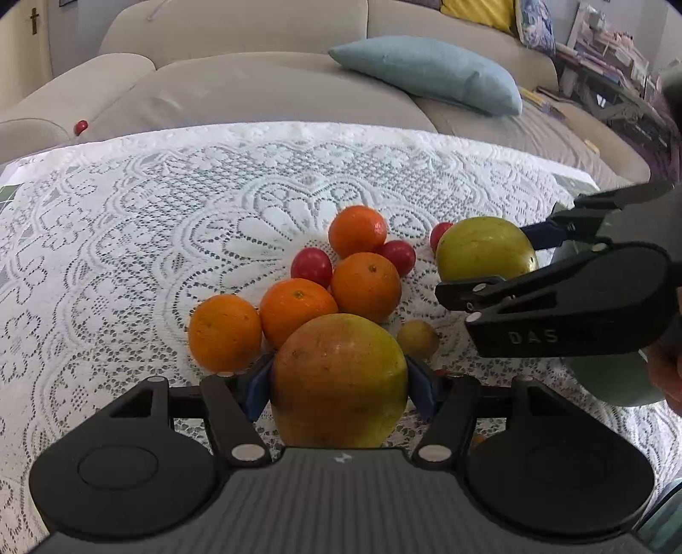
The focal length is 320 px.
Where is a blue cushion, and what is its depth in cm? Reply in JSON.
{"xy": [431, 73], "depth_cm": 56.0}
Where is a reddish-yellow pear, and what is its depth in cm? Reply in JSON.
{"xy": [339, 379], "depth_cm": 10.8}
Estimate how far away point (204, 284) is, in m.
0.217
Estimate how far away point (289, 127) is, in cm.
40.6
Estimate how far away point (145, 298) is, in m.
0.202
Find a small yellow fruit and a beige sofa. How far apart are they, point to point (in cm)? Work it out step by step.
Small yellow fruit: at (418, 339), depth ≈ 18.9 cm
Beige sofa: at (256, 85), depth ≈ 51.1 cm
Difference across the image ≈ 46.8 cm
Depth difference = 51.1 - 18.9 = 32.2 cm
Total distance = √(difference across the image² + depth difference²) = √(46.8² + 32.2²) = 56.8 cm
